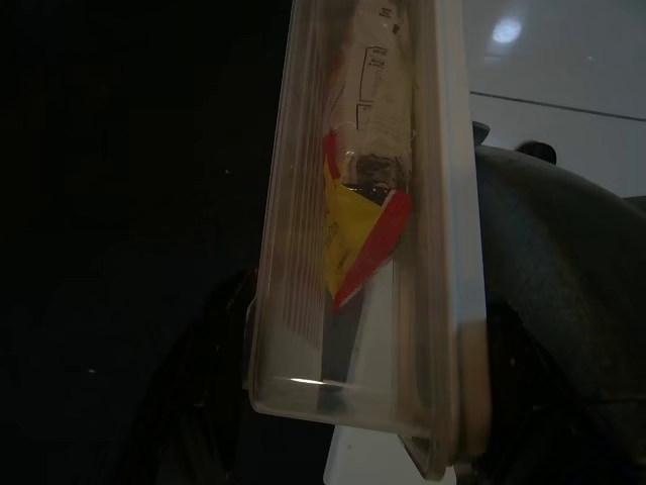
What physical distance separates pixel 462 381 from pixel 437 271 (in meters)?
0.026

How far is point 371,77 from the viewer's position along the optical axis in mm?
137

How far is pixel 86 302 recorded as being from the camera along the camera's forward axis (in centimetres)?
28.5

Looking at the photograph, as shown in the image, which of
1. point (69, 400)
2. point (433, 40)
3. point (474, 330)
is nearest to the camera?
point (474, 330)

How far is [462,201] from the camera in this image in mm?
104

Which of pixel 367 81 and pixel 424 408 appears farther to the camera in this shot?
pixel 367 81

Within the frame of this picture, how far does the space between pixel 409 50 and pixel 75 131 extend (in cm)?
28.5

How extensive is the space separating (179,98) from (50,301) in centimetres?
18.0

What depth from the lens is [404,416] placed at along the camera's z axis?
10.5 centimetres

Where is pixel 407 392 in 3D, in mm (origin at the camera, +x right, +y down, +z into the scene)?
(20, 40, 108)

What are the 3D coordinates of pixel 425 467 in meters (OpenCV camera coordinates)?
(0.021, 0.051, 0.093)

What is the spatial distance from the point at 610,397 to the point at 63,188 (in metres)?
0.346

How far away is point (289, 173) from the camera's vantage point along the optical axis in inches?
5.23

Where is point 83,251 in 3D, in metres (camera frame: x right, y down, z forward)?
(-0.177, 0.006, 0.287)

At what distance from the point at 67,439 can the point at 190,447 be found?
26.7cm

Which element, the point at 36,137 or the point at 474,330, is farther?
the point at 36,137

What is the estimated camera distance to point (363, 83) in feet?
0.445

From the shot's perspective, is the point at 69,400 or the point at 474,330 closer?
the point at 474,330

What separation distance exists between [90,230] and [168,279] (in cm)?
6.5

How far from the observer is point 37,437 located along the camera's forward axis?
0.871ft

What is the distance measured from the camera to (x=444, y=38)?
125mm

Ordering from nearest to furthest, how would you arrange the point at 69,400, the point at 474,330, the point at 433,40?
the point at 474,330 < the point at 433,40 < the point at 69,400

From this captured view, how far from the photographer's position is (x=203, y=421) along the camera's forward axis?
72mm
